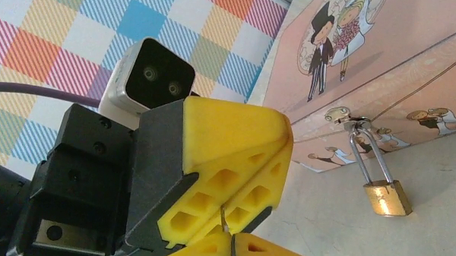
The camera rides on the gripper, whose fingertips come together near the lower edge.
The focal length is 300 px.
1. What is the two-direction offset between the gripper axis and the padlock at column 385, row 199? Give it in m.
0.118 m right, 0.069 m down
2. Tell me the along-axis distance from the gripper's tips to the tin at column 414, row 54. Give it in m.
0.105 m
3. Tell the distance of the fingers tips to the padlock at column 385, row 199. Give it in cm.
17.9 cm
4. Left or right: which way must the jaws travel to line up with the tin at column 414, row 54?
right
